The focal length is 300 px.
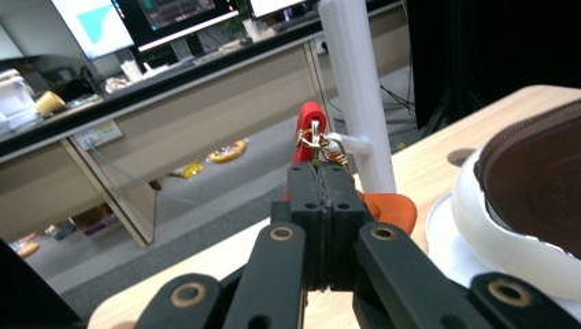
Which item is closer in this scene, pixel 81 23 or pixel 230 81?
pixel 230 81

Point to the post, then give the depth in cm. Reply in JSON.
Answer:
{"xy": [352, 82], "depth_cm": 13.9}

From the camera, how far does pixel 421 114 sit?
4.727 feet

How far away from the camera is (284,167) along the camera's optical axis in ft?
6.22

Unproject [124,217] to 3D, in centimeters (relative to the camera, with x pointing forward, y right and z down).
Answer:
(149.2, -83.9, 26.5)

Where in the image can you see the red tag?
[310, 119]

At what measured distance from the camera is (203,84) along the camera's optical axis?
4.653 ft

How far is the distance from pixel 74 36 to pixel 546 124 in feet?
14.22

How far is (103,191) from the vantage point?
4.647 ft

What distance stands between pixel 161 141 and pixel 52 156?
1.458ft

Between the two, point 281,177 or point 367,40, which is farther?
point 281,177

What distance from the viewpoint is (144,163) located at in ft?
4.82

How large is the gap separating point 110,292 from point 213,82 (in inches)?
43.15

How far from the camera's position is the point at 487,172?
21.2 cm

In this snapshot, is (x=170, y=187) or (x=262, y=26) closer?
(x=262, y=26)

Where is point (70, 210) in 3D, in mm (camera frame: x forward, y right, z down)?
(1420, -1058, 220)

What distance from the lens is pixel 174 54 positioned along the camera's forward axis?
1.86 meters

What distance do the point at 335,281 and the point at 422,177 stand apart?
0.37m

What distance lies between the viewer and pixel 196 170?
219.5cm
